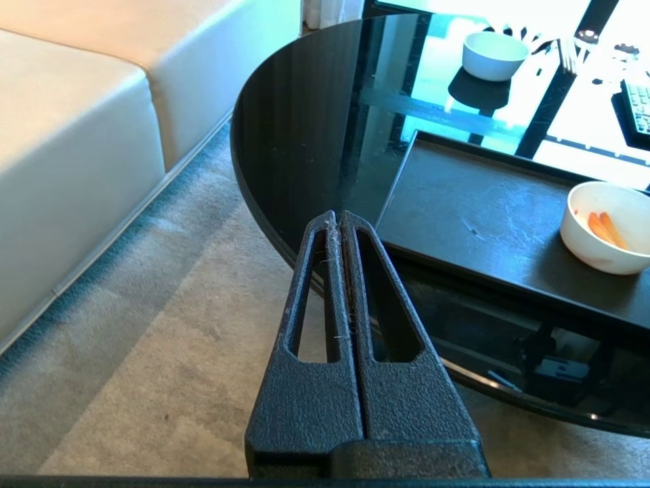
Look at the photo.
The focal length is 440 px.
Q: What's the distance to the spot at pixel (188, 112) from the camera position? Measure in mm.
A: 1034 millimetres.
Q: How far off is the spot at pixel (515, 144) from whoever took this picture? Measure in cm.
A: 70.2 centimetres.
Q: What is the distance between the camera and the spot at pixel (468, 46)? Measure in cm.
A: 83.5 centimetres.
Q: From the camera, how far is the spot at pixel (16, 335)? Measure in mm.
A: 716 millimetres.
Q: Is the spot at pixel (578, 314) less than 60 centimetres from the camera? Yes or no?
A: Yes.
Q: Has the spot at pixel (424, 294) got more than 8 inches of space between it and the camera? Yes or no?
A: Yes.
